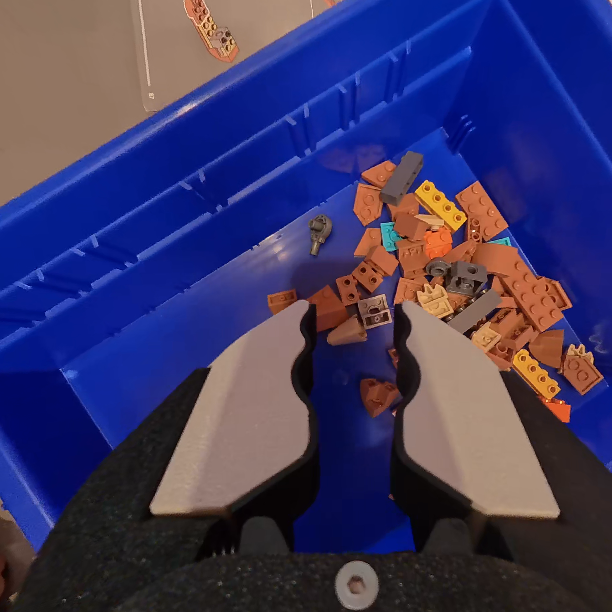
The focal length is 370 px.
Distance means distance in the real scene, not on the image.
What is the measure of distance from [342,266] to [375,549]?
16.5 cm

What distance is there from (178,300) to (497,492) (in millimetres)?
199

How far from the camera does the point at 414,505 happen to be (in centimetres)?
6.8

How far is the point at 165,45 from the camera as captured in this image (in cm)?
23.8

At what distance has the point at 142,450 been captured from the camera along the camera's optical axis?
0.247ft

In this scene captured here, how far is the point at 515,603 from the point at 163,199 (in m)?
0.157

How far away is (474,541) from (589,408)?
179 millimetres

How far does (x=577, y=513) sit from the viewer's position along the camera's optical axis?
0.177 feet

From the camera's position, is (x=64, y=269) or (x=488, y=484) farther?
(x=64, y=269)

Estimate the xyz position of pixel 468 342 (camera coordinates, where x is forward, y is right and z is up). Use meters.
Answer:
(0.098, 0.047, -0.011)

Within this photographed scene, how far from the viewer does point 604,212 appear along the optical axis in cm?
14.2

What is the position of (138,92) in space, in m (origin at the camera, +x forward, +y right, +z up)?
(0.239, -0.094, 0.122)

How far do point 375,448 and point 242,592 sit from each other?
17.1cm

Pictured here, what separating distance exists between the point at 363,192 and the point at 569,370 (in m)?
0.156

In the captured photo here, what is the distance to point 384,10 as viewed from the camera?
0.413 feet

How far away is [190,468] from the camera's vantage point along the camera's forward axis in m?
0.070

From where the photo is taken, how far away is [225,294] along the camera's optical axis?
0.726 ft

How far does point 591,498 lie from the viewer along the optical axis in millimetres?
56

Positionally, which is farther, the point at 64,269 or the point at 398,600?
the point at 64,269

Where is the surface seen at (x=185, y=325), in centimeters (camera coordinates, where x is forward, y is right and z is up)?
(22.3, -6.7, -1.3)

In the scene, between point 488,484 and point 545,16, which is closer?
point 488,484
